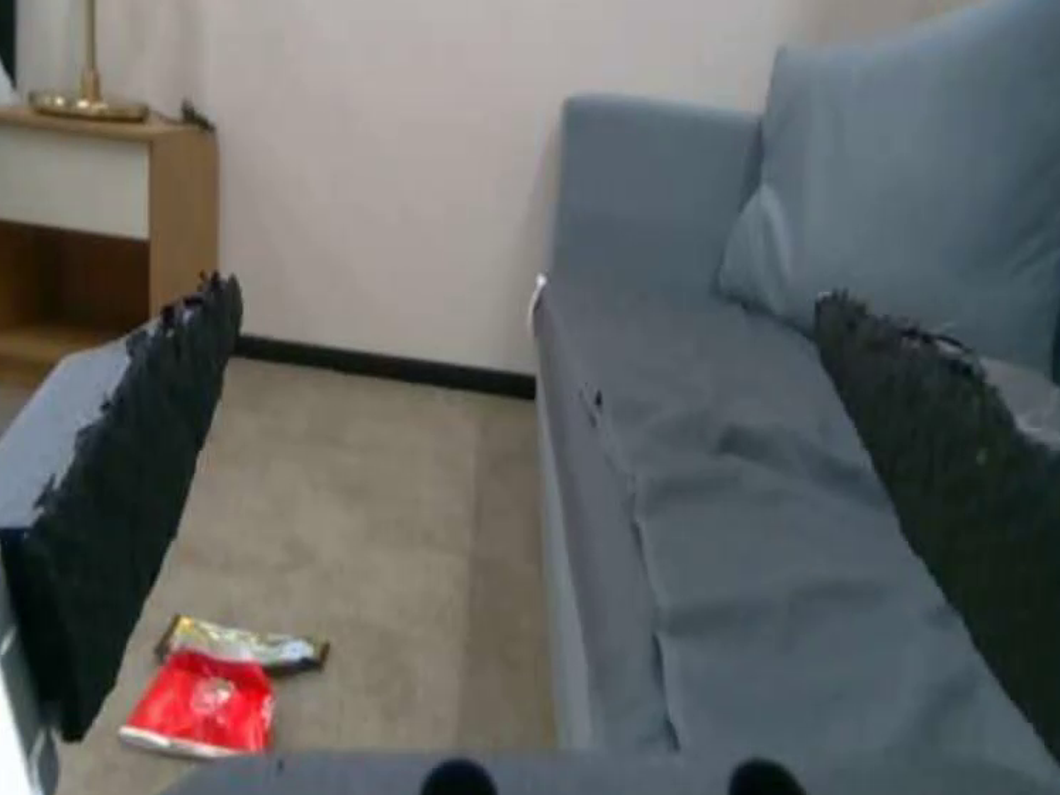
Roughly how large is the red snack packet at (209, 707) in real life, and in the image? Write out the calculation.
Physical span ≈ 15.1 cm
Edges: (144, 695), (271, 719)
Apparent span = √((271 - 144)² + (719 - 695)²) = 129 px
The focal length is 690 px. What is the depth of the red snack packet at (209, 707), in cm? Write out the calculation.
Depth = focal length · physical span / apparent span = 690 · 15.1 / 129 = 80.8 cm
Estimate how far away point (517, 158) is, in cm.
166.9
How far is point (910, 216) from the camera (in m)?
1.019
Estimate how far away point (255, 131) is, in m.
1.693
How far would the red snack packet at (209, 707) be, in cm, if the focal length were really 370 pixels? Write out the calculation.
Depth = focal length · physical span / apparent span = 370 · 15.1 / 129 = 43.3 cm
